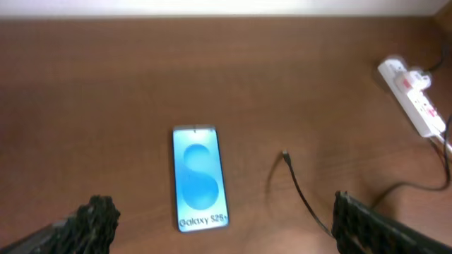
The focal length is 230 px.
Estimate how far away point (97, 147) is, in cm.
34.4
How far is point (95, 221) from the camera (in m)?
0.080
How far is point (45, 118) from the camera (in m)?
0.343
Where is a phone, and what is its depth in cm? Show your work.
Location: (201, 204)
Endpoints: (193, 125), (204, 228)
Span in pixels = sqrt((204 - 193)^2 + (228 - 125)^2) = 104 px
Real span ≈ 16.4 cm
Distance = focal length * real span / span in pixels = 230 * 16.4 / 104 = 36.3 cm
